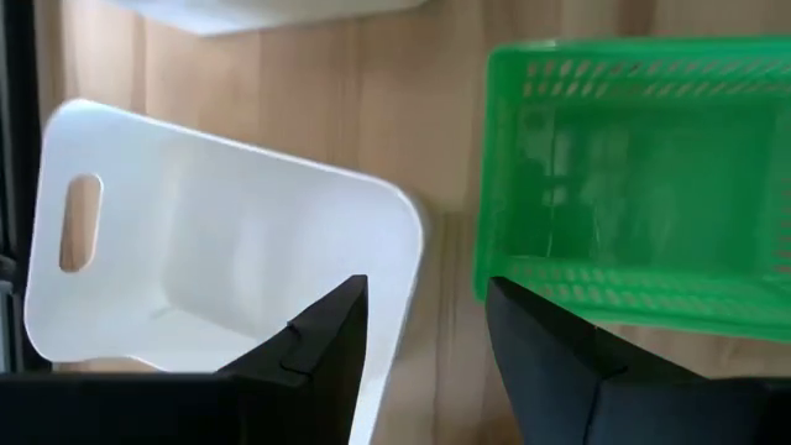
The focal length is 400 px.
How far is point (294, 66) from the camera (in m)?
0.249
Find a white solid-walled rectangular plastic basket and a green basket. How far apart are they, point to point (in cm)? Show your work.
White solid-walled rectangular plastic basket: at (240, 226), depth ~ 26.9 cm
Green basket: at (635, 220), depth ~ 21.5 cm
Difference across the image ~ 23.5 cm
Depth difference = 26.9 - 21.5 = 5.4 cm
Straight-line distance = sqrt(difference across the image**2 + depth difference**2) = sqrt(23.5**2 + 5.4**2) = 24.1 cm
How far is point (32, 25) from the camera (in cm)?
29.0
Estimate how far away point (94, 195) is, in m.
0.294
